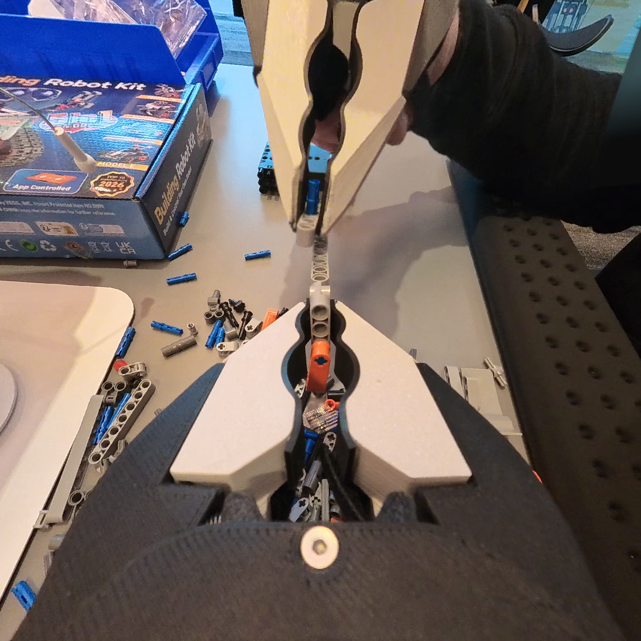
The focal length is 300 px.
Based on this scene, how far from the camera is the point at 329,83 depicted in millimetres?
162

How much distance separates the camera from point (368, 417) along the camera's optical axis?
0.248 feet

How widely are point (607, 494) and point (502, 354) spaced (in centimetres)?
10.2

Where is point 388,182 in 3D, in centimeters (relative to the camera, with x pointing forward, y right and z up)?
(37.2, 8.1, 16.4)

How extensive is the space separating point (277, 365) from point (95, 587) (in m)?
0.059

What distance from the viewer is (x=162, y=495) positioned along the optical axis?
59 mm

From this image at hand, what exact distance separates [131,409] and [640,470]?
0.312 meters

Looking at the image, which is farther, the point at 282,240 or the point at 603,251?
the point at 603,251

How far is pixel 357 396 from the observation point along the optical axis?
0.268ft

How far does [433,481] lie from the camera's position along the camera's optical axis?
0.061m

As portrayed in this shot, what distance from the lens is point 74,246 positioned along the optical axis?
259 mm

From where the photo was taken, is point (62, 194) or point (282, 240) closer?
point (62, 194)

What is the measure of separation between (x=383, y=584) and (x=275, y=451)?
3.2 cm

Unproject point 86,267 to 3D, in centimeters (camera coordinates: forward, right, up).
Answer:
(26.8, -20.3, 4.5)

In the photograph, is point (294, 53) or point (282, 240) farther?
point (282, 240)

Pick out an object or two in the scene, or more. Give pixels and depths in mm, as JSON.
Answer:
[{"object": "blue pin", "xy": [312, 197], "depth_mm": 134}, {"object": "black perforated mat", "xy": [587, 366], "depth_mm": 212}, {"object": "short grey holed beam", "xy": [320, 319], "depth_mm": 112}, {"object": "blue kit box", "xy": [77, 162], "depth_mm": 177}]

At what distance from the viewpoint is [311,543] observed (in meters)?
0.049

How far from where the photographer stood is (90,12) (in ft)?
1.331
